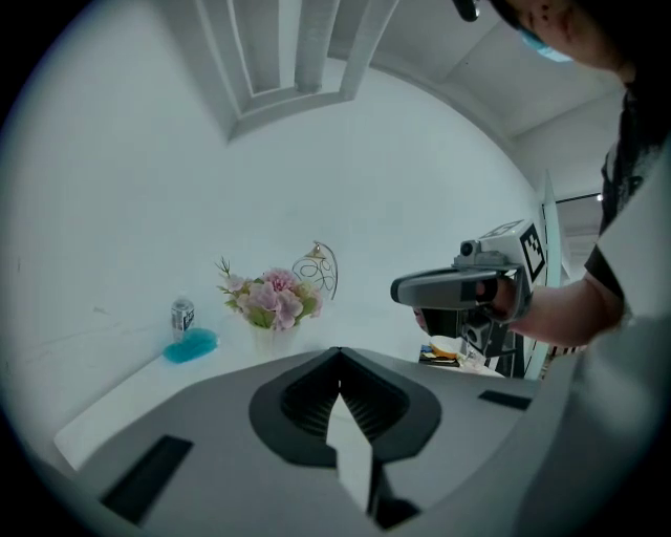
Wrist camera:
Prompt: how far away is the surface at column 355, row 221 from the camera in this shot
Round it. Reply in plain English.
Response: The depth of the surface at column 355, row 221 is 61 centimeters.

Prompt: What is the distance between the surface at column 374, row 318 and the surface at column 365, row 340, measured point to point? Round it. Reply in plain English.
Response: The actual distance between the surface at column 374, row 318 and the surface at column 365, row 340 is close to 10 centimeters.

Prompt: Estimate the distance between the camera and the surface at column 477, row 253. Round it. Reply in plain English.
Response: From the lens, the surface at column 477, row 253 is about 16 centimeters away.

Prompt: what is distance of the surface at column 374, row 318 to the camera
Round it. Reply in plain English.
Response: The distance between the lens and the surface at column 374, row 318 is 64 centimeters.

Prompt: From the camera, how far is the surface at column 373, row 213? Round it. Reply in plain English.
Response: The estimated depth of the surface at column 373, row 213 from the camera is 63 centimeters.

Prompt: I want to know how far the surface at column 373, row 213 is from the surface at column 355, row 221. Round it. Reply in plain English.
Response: The distance of the surface at column 373, row 213 from the surface at column 355, row 221 is about 9 centimeters.

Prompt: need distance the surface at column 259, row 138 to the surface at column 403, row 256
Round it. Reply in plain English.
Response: A straight line from the surface at column 259, row 138 to the surface at column 403, row 256 would be 82 centimeters long.

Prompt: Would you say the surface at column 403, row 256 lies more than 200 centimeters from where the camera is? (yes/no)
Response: No.

